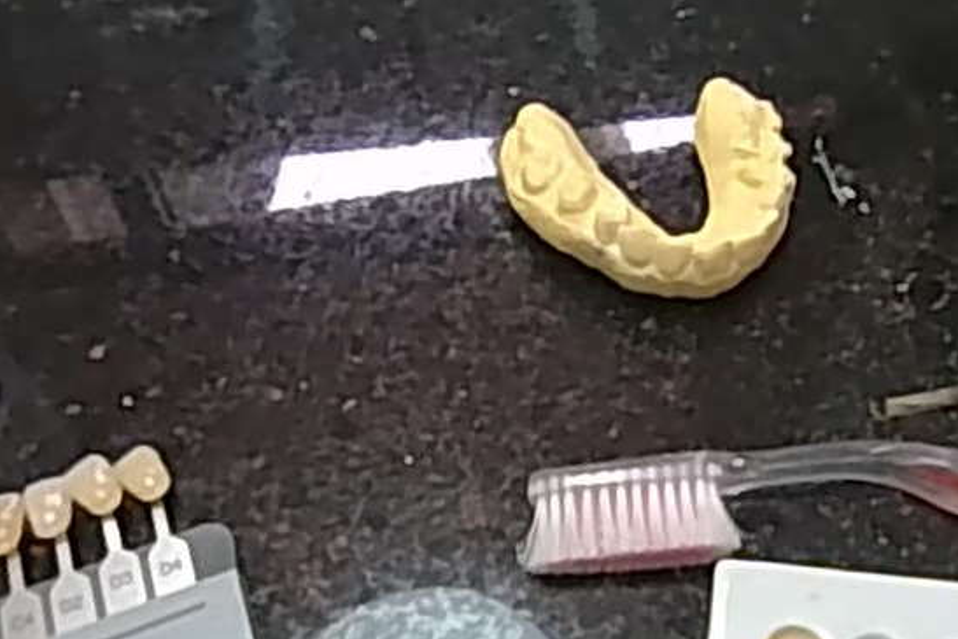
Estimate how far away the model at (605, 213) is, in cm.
27.9
